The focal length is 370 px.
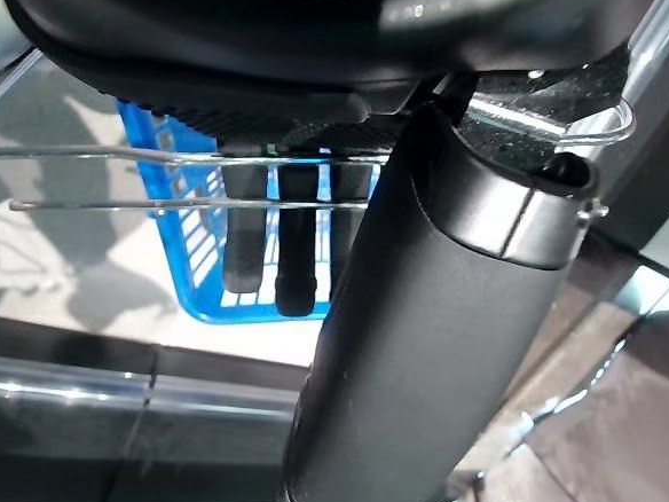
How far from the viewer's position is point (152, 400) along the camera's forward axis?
624 millimetres

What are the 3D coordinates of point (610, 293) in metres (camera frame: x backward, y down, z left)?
(-0.824, 0.096, -0.611)

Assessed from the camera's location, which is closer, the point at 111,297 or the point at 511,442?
the point at 111,297

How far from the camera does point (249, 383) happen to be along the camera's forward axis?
29.52 inches

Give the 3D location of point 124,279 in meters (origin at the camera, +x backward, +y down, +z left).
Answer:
(-0.652, 0.050, 0.369)

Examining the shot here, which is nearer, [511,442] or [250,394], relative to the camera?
[250,394]

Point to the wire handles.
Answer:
(110, 206)

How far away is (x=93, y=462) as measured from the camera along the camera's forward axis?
25.55 inches

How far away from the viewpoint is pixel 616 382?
935mm

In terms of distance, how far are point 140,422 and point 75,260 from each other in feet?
0.953

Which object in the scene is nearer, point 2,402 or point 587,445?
point 2,402

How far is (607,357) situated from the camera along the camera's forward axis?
950mm

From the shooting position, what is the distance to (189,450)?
2.300ft

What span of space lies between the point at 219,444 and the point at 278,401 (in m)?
0.131

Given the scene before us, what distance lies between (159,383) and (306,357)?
323mm

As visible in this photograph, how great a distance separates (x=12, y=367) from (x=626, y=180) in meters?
1.035

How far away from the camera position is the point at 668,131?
2.013 feet

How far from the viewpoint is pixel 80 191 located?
563 mm
